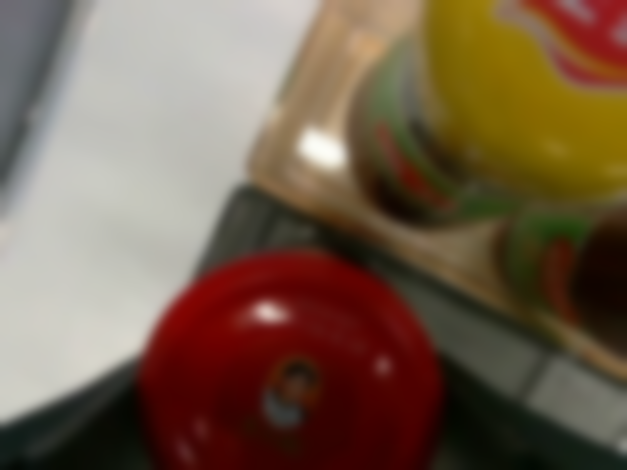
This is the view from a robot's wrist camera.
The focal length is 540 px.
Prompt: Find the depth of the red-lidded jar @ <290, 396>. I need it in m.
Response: 0.111 m

